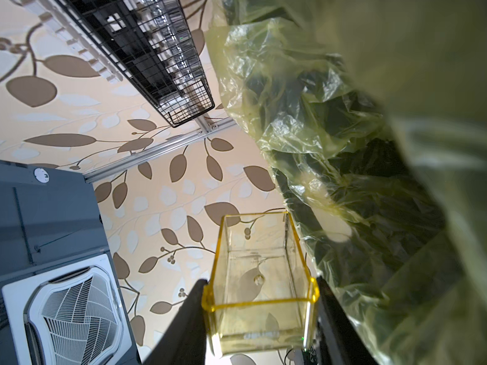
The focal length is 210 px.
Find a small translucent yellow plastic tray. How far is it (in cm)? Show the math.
Location: (279, 320)
Edges: (204, 287), (312, 277)
Apparent size = √((312 − 204)² + (287 − 277)²) = 108 px
Actual size ≈ 4.7 cm
Depth = focal length × actual size / apparent size = 210 × 4.7 / 108 = 9.1 cm
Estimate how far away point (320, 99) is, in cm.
14.5
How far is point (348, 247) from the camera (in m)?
0.178
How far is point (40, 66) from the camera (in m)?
0.402
